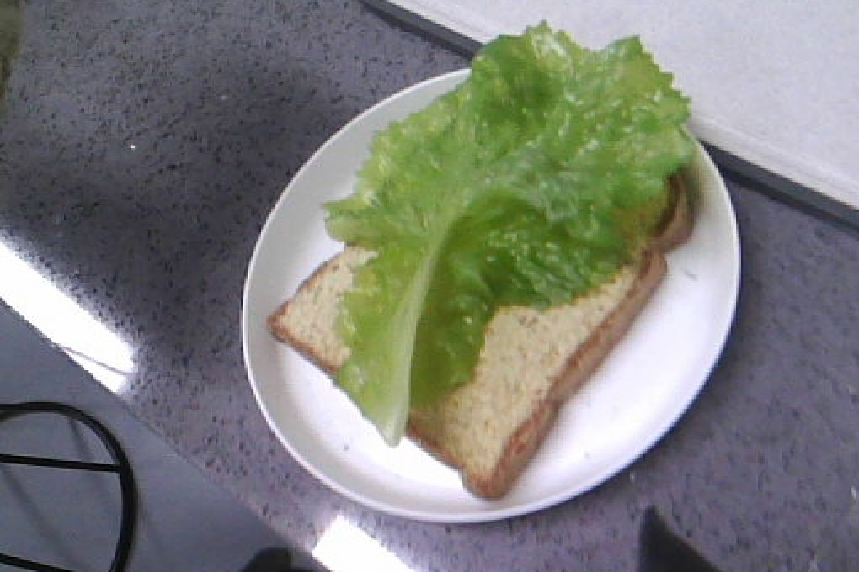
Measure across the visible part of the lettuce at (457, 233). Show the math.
Real size ≈ 13.9 cm
Endpoints: (338, 330), (660, 69)
Size in the image = √((660 − 338)² + (330 − 69)²) = 414 px
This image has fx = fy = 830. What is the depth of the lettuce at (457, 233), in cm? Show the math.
Depth = focal length × real size ÷ size in the image = 830 × 13.9 ÷ 414 = 27.9 cm
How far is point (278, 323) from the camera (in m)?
0.318
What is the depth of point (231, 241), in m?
0.365
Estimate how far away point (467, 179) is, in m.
0.293
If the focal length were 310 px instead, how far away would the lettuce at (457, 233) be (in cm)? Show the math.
Depth = focal length × real size ÷ size in the image = 310 × 13.9 ÷ 414 = 10.4 cm
